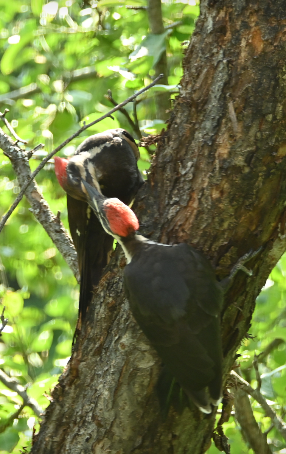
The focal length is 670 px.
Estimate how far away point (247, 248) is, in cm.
100.3
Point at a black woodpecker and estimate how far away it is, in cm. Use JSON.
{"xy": [171, 301], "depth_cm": 96.3}
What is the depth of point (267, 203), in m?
0.991
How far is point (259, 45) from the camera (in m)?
0.971
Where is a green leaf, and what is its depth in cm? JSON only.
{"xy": [150, 47], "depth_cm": 125.7}
